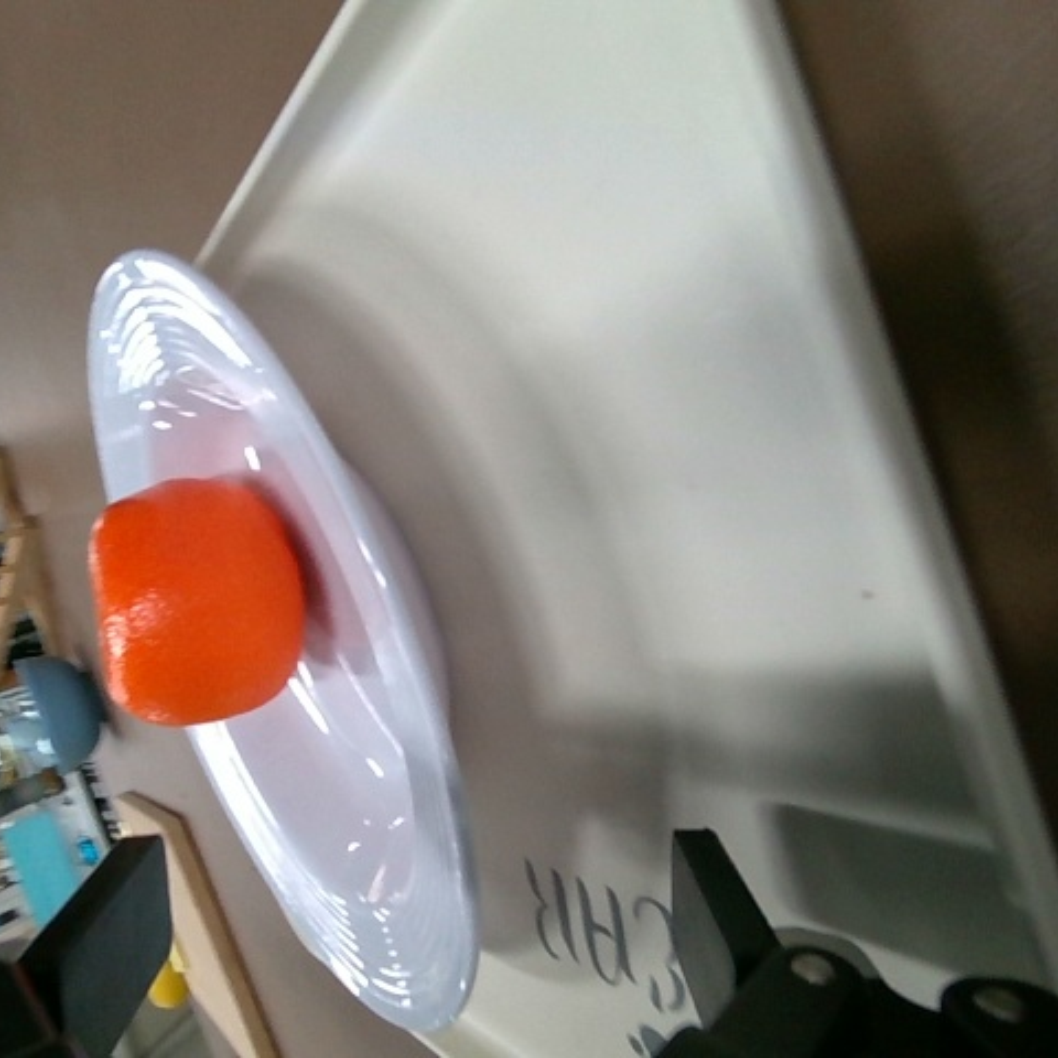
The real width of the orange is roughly 6 centimeters.
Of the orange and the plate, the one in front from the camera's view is the orange.
